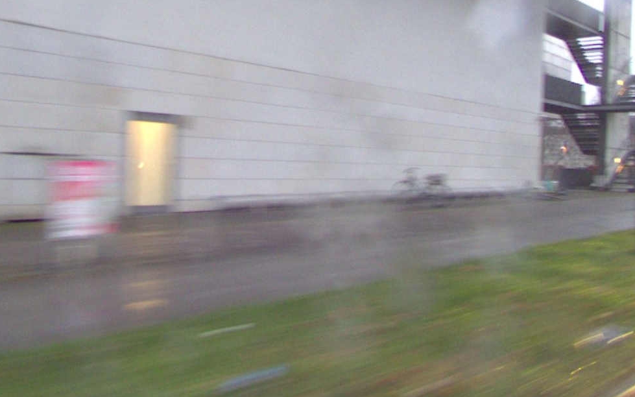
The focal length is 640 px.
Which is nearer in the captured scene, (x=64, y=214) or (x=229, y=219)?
(x=64, y=214)

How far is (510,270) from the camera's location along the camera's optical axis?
8.09m

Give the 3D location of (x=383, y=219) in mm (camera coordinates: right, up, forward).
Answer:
(1386, -434, 14394)

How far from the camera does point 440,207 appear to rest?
737 inches

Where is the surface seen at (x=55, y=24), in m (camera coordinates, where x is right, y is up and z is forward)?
(-4.93, 3.14, 11.44)

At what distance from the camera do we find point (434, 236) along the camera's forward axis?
12.0 metres

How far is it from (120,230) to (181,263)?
3.15m

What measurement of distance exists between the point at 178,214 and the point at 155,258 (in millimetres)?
5555

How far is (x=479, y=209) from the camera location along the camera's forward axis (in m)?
18.4

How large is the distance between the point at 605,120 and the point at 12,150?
32707 mm

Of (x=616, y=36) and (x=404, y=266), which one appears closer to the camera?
(x=404, y=266)

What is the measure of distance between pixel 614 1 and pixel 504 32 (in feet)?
44.5

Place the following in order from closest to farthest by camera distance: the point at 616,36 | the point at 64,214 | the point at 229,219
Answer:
the point at 64,214 < the point at 229,219 < the point at 616,36

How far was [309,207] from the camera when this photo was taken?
1649 cm

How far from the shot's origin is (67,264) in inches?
288

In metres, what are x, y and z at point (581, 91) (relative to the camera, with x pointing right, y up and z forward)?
(13.02, 5.23, 34.15)

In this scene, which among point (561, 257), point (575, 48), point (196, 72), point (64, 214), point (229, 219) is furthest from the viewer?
point (575, 48)

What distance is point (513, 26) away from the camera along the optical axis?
2654 centimetres

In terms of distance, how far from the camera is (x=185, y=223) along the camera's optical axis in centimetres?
1193

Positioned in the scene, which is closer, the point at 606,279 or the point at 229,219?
the point at 606,279

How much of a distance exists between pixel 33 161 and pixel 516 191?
19586mm

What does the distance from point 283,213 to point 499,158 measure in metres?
14.0

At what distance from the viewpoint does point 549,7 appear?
30.4m
